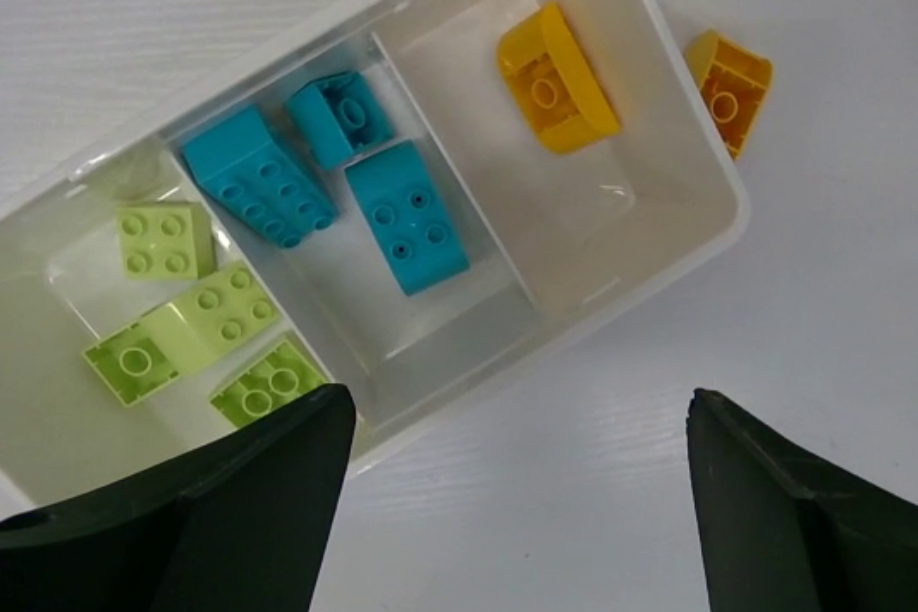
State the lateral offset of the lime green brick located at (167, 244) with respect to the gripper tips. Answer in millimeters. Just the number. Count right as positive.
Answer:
-154
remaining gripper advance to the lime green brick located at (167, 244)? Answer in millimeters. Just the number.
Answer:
127
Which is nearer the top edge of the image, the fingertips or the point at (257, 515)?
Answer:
the fingertips
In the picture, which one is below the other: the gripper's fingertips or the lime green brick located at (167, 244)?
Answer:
the gripper's fingertips
